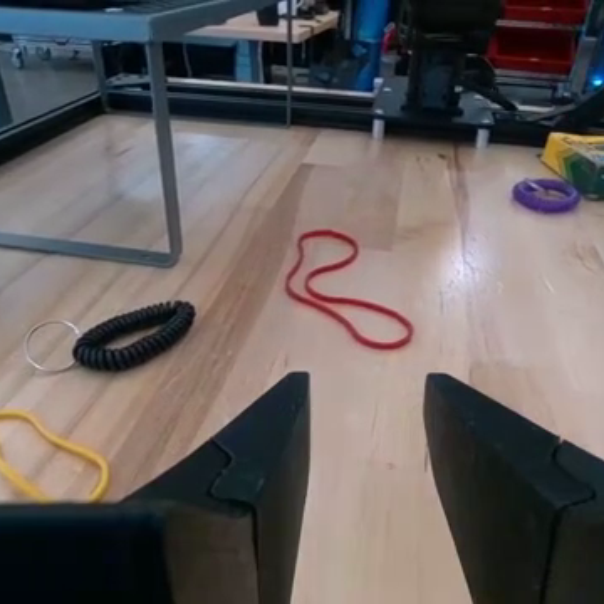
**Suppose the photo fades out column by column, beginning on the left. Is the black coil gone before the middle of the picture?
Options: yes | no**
yes

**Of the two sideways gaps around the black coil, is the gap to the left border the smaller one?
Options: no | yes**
yes

